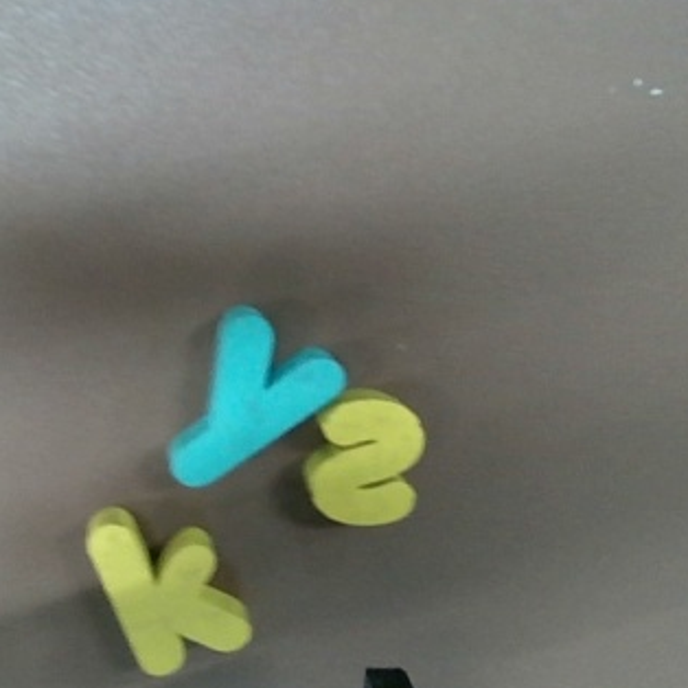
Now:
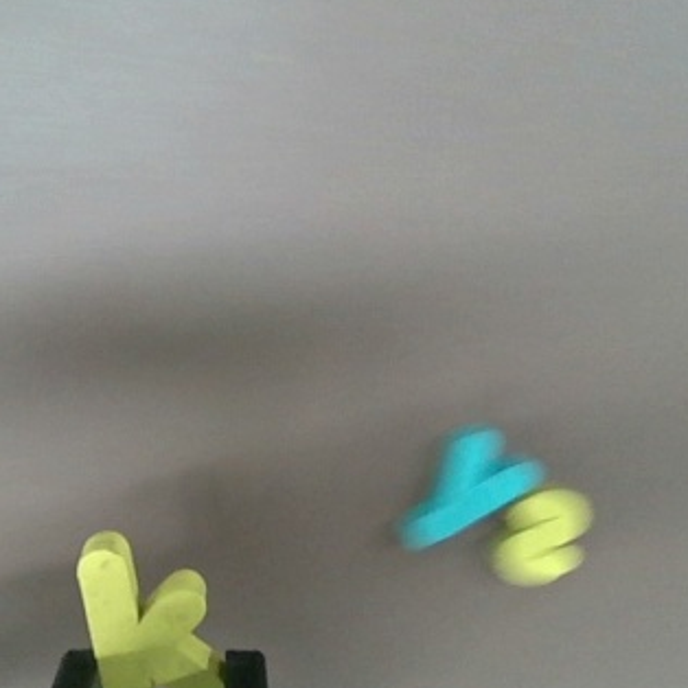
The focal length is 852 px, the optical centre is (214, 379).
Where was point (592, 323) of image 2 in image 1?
[431, 140]
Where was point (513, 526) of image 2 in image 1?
[336, 442]
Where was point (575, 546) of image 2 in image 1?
[424, 471]
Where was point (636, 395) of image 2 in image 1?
[507, 247]
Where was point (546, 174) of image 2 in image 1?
out of view
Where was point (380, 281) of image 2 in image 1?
[94, 88]
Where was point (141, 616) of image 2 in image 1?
moved
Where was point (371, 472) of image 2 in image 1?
[116, 375]
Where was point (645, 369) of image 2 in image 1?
[517, 207]
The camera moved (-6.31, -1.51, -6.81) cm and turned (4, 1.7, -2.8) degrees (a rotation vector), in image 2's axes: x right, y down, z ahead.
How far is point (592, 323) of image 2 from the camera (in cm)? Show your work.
Same point in image 1: (431, 140)
Lens distortion: small
Without the rotation = (431, 140) rotated by (-4, -1.7, 2.8) degrees = (411, 214)
Disparity in x = 411 − 592 = -181 px
Pixels from centre = 411 − 214 = 197 px
Depth = (focal length × move right − pixels from centre × move ahead) ÷ disparity = (852 × (-6.31) − 197 × (-6.81)) ÷ (-181) = (-5376.12 − (-1341.57)) ÷ (-181) = -4034.55 ÷ (-181) = 22.3 cm
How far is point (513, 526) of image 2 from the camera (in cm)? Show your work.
Same point in image 1: (336, 442)
Lens distortion: small
Without the rotation = (336, 442) rotated by (-4, -1.7, 2.8) degrees = (306, 507)
Disparity in x = 306 − 513 = -207 px
Pixels from centre = 306 − 214 = 92 px
Depth = (focal length × move right − pixels from centre × move ahead) ÷ disparity = (852 × (-6.31) − 92 × (-6.81)) ÷ (-207) = (-5376.12 − (-626.52)) ÷ (-207) = -4749.6 ÷ (-207) = 22.9 cm
